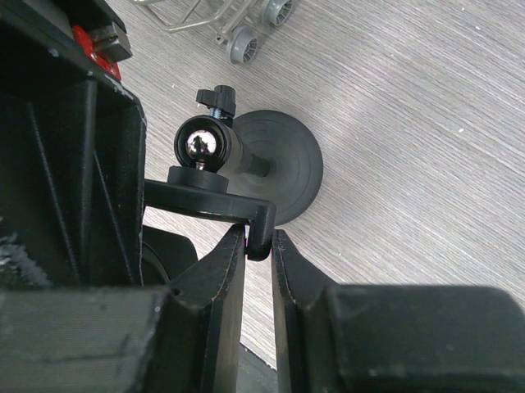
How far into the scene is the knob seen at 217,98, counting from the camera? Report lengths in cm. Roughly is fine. Roughly 15 centimeters
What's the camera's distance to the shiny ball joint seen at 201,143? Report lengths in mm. Roughly 139 millimeters
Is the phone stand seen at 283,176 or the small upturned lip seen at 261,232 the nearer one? The small upturned lip
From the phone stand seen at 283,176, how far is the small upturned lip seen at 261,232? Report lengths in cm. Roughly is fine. Roughly 18 centimeters
